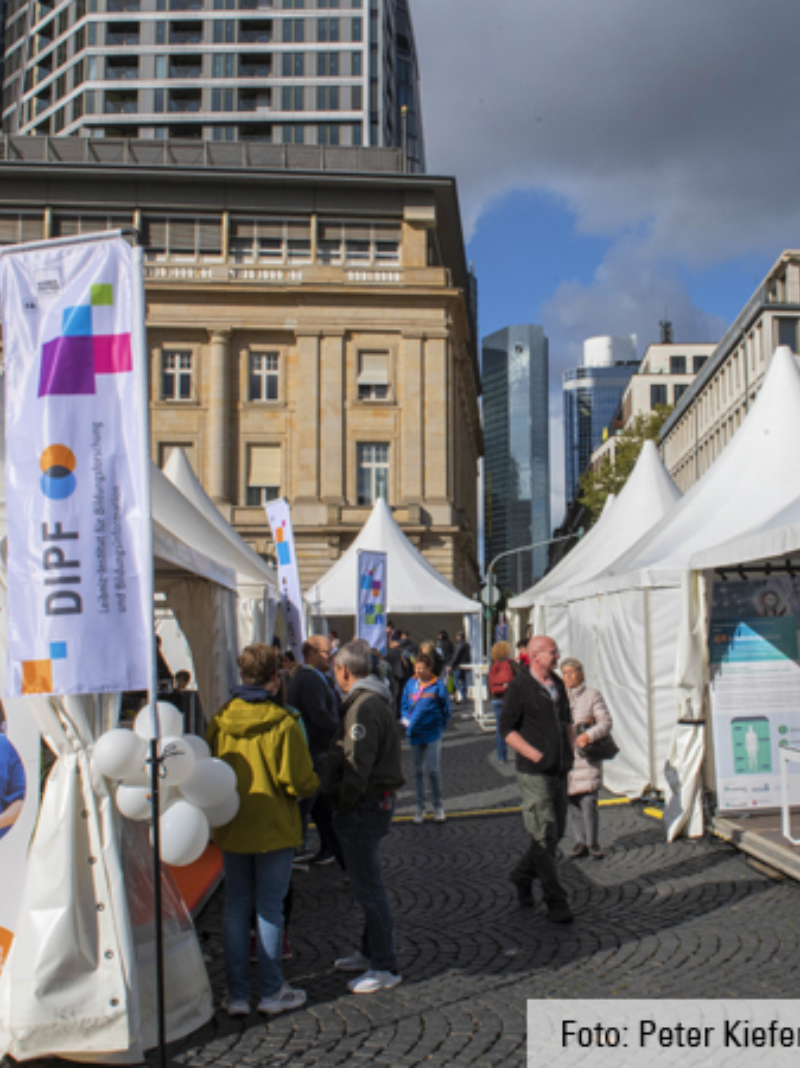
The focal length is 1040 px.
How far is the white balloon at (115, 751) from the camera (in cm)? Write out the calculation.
Edges: (92, 754), (145, 754)
Real span ≈ 22.6 cm
Span in the image = 145 − 92 = 53 px
Depth = focal length × real span / span in the image = 1040 × 22.6 / 53 = 443.5 cm
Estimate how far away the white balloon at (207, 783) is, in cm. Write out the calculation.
Edges: (225, 761), (194, 805)
Real span ≈ 23.0 cm
Span in the image = √((225 − 194)² + (805 − 761)²) = 54 px
Depth = focal length × real span / span in the image = 1040 × 23.0 / 54 = 443.0 cm
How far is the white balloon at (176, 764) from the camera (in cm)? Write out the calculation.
Edges: (178, 736), (178, 785)
Real span ≈ 20.6 cm
Span in the image = 785 − 736 = 49 px
Depth = focal length × real span / span in the image = 1040 × 20.6 / 49 = 437.2 cm
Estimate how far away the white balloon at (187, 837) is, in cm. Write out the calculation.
Edges: (180, 799), (180, 866)
Real span ≈ 29.3 cm
Span in the image = 866 − 799 = 67 px
Depth = focal length × real span / span in the image = 1040 × 29.3 / 67 = 454.8 cm
